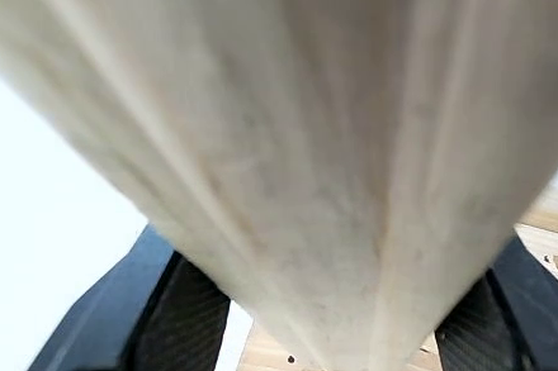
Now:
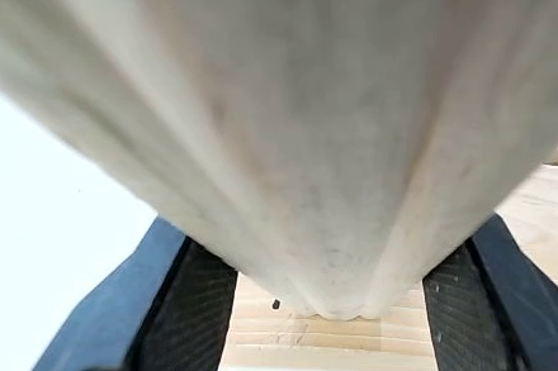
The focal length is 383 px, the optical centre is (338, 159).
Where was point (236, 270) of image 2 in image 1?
on the gripper
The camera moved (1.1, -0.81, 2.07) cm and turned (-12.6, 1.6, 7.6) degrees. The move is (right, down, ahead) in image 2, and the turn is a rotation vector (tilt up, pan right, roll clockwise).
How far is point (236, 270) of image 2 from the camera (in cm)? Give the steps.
In image 1: it moves with the camera, so can't triangulate
Estimated depth ≈ 7.7 cm
